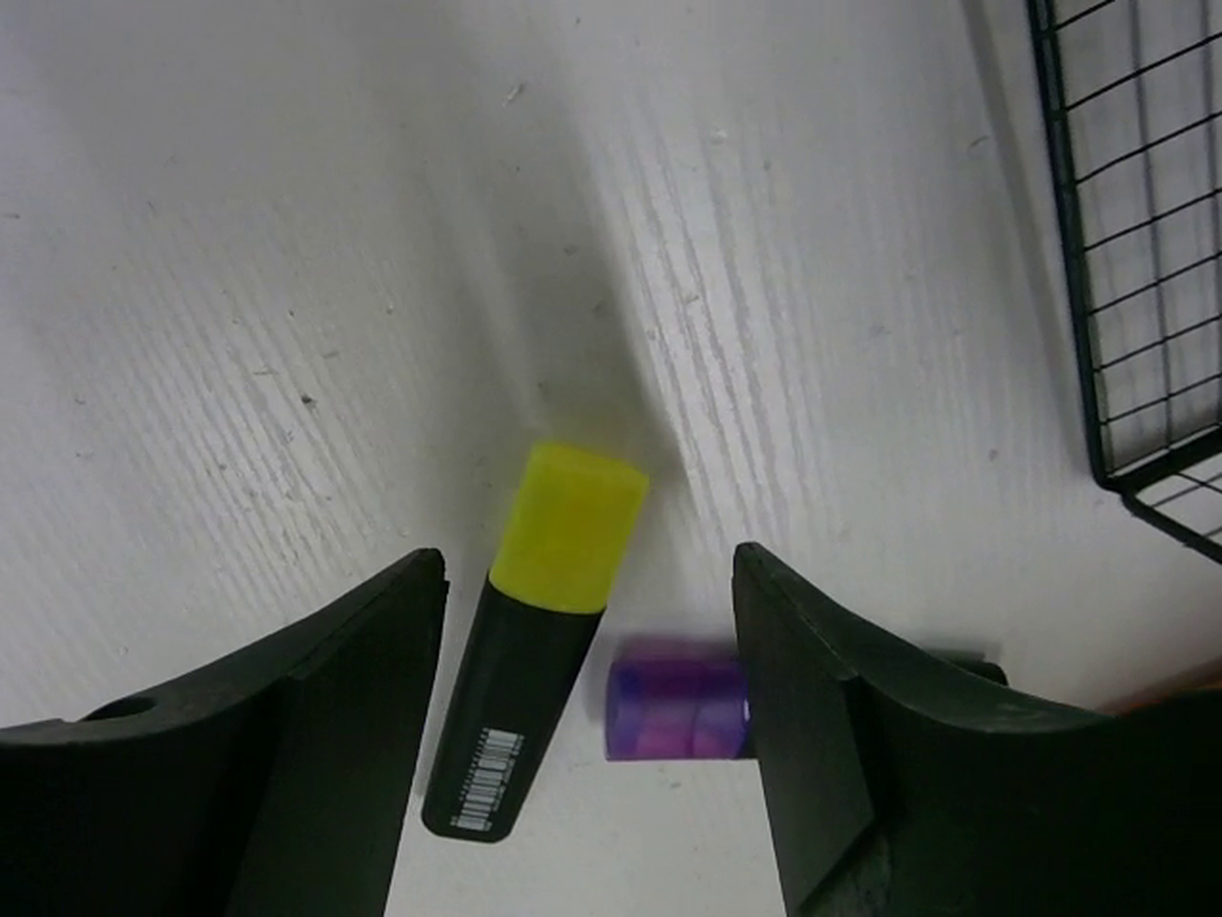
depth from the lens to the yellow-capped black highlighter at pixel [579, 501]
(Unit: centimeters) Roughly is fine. 15 cm
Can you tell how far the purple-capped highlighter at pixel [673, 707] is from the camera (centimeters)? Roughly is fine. 18 cm
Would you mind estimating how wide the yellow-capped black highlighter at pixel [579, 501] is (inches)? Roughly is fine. 1 in
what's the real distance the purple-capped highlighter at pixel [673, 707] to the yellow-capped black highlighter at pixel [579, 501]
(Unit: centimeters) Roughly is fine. 6 cm
